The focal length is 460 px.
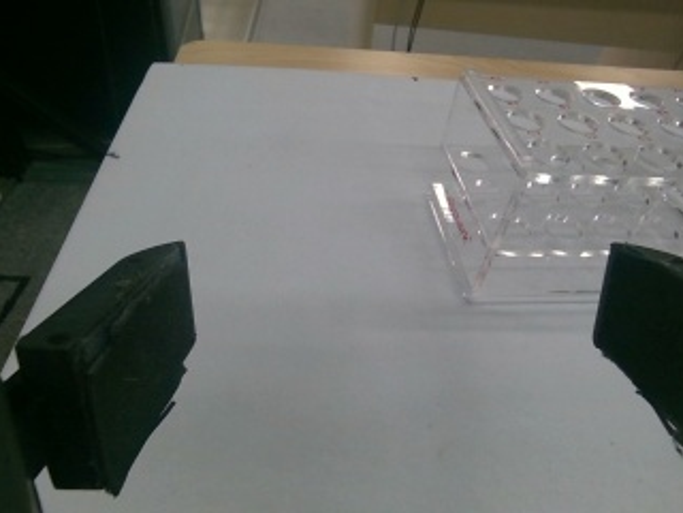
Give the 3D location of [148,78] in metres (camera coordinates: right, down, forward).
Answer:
(-0.139, -0.128, 0.332)

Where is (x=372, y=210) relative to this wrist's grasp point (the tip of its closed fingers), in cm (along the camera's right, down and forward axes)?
(0.6, -2.7, 13.9)

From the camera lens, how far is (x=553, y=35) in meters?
1.485

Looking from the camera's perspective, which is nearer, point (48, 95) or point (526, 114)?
point (526, 114)

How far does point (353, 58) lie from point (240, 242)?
0.924 feet

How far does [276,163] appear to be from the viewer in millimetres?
273

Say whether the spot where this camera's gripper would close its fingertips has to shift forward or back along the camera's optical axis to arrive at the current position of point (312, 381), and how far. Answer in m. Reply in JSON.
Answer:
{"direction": "forward", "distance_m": 0.064}

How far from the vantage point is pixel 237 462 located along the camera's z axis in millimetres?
152

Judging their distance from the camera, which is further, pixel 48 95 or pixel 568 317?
pixel 48 95

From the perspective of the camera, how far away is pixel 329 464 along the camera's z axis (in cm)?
15.4

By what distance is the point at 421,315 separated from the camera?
0.203 metres

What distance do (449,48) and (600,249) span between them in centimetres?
211.4

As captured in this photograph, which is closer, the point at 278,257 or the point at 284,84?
the point at 278,257

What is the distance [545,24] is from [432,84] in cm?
137.6

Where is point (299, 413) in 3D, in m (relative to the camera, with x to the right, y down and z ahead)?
(-0.015, 0.056, 0.166)

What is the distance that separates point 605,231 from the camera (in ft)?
0.646

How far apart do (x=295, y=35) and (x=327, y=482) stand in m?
2.364

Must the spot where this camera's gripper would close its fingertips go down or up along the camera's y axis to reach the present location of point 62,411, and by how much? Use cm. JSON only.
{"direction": "down", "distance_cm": 1.9}

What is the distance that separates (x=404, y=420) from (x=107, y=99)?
130.8 cm

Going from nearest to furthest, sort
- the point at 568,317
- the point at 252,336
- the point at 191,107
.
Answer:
the point at 252,336 → the point at 568,317 → the point at 191,107

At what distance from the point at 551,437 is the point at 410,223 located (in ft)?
0.398

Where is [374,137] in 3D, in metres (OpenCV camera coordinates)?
(0.022, -0.077, 0.303)

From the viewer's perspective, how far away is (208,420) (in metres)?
0.161

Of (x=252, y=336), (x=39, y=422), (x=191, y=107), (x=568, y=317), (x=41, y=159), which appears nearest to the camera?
(x=39, y=422)

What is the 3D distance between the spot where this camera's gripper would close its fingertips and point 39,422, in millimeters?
74

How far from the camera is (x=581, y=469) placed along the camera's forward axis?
0.161 m

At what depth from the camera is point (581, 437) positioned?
0.170m
